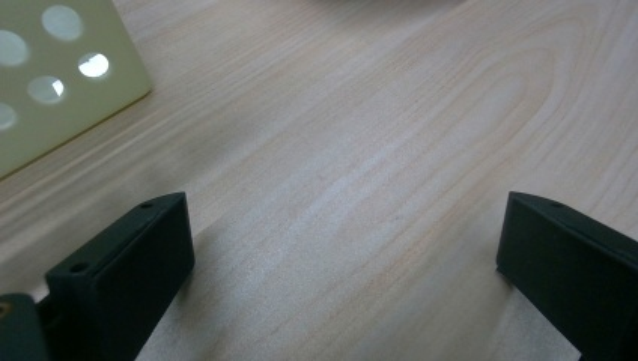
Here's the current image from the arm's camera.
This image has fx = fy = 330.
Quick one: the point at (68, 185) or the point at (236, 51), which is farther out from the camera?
point at (236, 51)

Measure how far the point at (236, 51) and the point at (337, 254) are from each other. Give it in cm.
9.7

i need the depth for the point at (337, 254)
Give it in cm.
9.9

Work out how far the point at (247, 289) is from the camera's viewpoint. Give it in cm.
9.3

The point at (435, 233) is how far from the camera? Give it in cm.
10.2

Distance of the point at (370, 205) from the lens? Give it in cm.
10.6

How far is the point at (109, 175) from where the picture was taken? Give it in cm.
11.0

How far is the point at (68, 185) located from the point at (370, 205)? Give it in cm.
10.1

